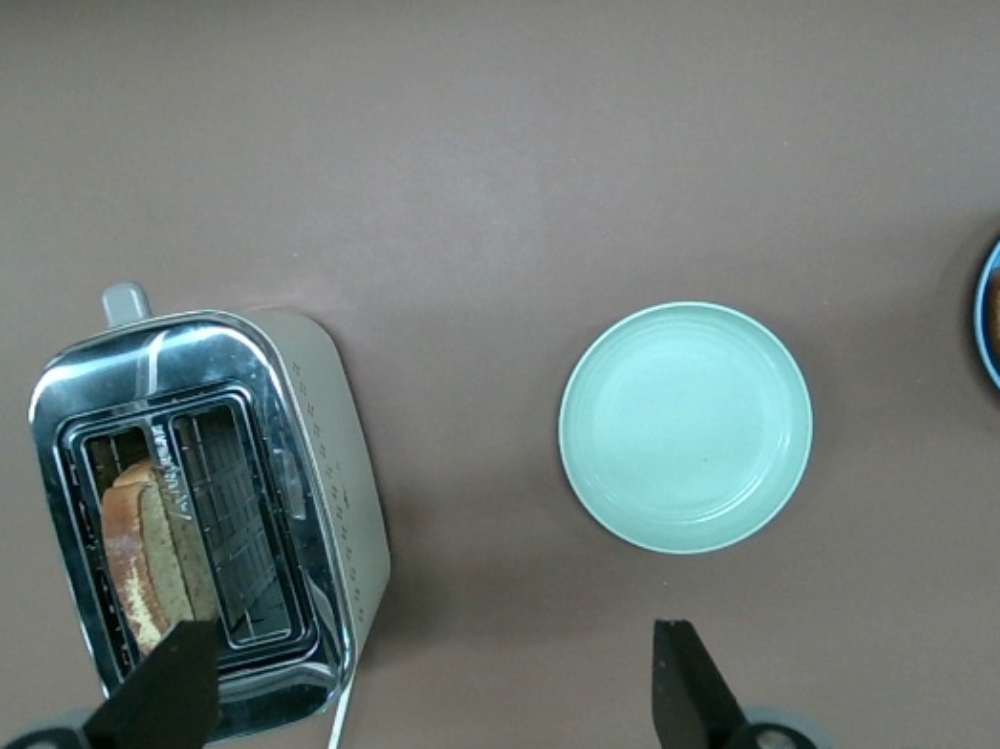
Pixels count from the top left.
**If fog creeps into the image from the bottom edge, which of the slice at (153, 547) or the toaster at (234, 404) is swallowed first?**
the slice

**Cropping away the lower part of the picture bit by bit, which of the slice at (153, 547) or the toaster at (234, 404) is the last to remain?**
the toaster

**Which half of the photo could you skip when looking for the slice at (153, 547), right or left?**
right

